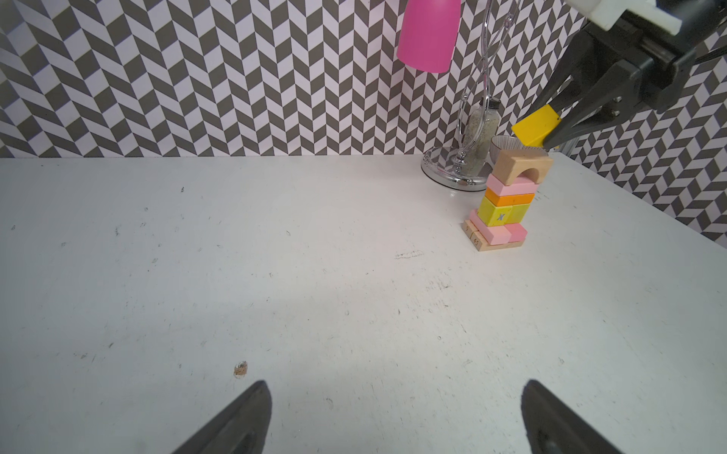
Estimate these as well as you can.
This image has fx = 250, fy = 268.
### In the image, should the orange block @ 501,201 move up or down to reach the yellow block @ 534,128?
up

### Give the horizontal direction the yellow block @ 534,128 has to move in to be centred in the image.
left

### Is the width of the yellow block @ 534,128 over 4.6 cm? Reply YES or NO.
NO

